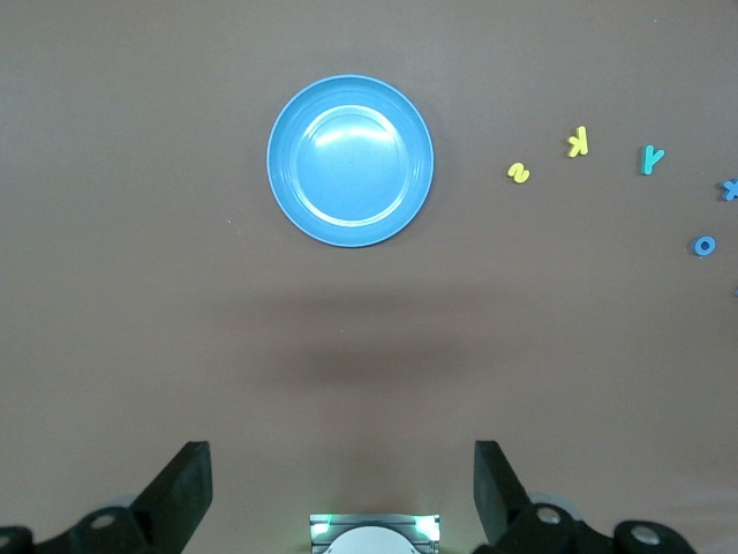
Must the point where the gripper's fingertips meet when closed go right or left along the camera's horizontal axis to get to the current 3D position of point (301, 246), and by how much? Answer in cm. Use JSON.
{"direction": "left", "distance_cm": 8.1}

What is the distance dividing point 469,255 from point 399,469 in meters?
0.322

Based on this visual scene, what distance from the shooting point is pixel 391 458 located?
0.638 m

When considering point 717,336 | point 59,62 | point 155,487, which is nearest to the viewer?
point 155,487

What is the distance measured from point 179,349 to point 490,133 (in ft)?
1.616

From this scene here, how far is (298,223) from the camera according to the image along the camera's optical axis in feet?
1.800

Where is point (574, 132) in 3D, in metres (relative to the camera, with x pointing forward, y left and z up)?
(0.540, -0.246, 0.182)

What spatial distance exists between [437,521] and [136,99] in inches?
27.66

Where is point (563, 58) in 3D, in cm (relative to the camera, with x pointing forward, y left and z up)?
(52.2, -22.5, 26.3)

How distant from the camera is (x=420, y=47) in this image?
52.1 centimetres

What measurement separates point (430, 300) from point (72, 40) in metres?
0.533

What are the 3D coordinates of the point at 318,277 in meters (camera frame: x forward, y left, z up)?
(0.581, 0.070, 0.006)

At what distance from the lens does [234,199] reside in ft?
1.840

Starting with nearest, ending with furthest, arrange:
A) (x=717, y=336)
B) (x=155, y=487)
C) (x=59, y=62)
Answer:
(x=155, y=487)
(x=59, y=62)
(x=717, y=336)

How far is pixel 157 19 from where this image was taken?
516 millimetres

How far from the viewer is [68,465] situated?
64.6 centimetres

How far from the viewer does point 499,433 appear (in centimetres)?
62.8

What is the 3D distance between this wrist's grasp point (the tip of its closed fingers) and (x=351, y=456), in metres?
0.510

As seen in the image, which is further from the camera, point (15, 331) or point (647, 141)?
point (15, 331)

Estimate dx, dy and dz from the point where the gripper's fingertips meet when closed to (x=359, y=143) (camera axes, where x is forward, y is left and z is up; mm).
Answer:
(374, 6, 229)

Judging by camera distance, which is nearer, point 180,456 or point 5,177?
point 180,456

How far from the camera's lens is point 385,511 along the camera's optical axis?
0.658 meters

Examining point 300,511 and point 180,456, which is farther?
point 300,511

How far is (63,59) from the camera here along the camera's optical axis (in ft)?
1.729

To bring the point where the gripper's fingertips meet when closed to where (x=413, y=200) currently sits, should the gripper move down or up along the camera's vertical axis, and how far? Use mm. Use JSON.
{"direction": "up", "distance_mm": 162}

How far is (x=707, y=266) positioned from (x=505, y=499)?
0.613 meters

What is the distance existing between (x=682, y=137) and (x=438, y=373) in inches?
16.58
